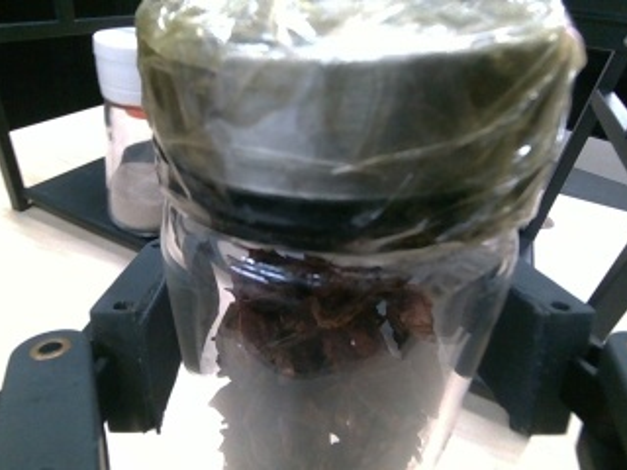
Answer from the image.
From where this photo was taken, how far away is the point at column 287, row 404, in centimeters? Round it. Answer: Roughly 7 centimeters from the viewpoint.
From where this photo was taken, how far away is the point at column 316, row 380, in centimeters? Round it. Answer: Roughly 7 centimeters from the viewpoint.
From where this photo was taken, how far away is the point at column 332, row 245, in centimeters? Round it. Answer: Roughly 6 centimeters from the viewpoint.
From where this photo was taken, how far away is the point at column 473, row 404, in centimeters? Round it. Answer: Roughly 27 centimeters from the viewpoint.
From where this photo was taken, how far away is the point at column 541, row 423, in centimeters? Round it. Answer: Roughly 8 centimeters from the viewpoint.
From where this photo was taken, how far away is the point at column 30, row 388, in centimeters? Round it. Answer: Roughly 6 centimeters from the viewpoint.
